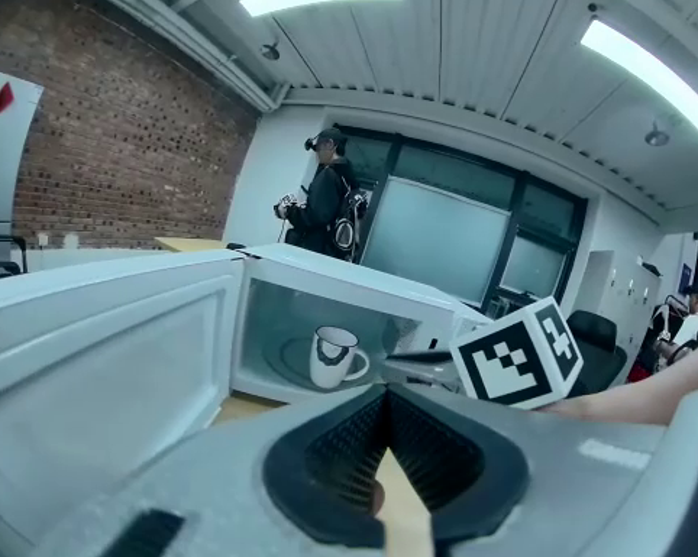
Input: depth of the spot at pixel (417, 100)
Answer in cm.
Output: About 204.8cm from the camera.
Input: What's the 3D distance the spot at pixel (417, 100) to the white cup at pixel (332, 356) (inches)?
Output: About 113.9in.
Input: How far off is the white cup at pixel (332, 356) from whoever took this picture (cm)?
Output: Its depth is about 34.5cm.
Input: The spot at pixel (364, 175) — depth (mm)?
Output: Estimated at 2769mm.
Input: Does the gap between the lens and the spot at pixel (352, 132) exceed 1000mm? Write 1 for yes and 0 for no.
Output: 1
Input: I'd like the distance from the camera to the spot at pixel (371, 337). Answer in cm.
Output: Estimated at 58.0cm.
